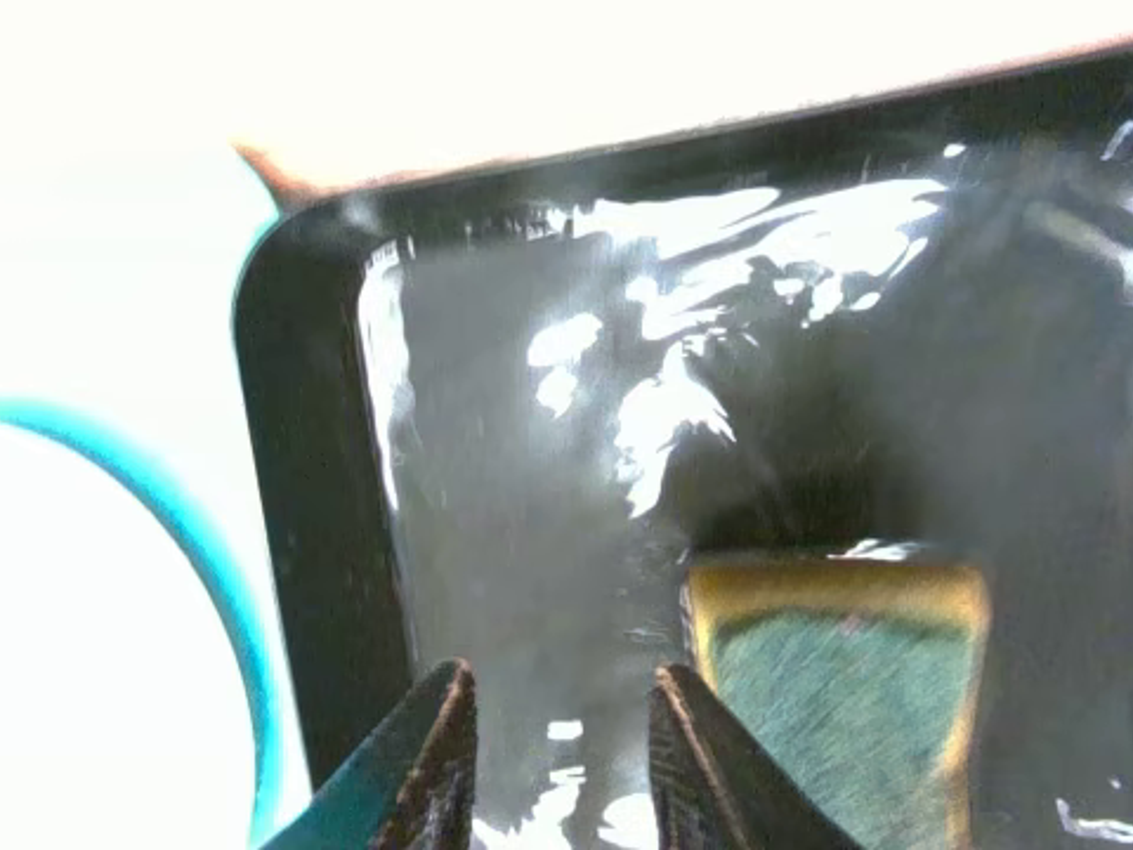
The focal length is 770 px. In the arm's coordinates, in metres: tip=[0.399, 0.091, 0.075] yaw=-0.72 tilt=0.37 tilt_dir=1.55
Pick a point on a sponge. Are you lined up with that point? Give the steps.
Sponge: at (836, 641)
Where the gripper would land: (648, 523)
Gap right in the picture: about 0.040 m
Gap up in the picture: about -0.015 m
Picture right, in the arm's axes = (cos(yaw), sin(yaw)) = (cos(-0.72), sin(-0.72)) = (0.752, -0.659)
Picture up, in the arm's axes = (-sin(yaw), cos(yaw)) = (0.659, 0.752)
Move = gap right * picture right + gap up * picture up = 0.040 * (0.752, -0.659) + (-0.015) * (0.659, 0.752) = (0.020, -0.038) m
Target = tip + move = (0.399, 0.091) + (0.020, -0.038) = (0.419, 0.053) m
Length of the move = sqrt(0.020^2 + (-0.038)^2) = 0.043 m
Lined up (within 0.02 m)? 0.043 >= 0.02, so no
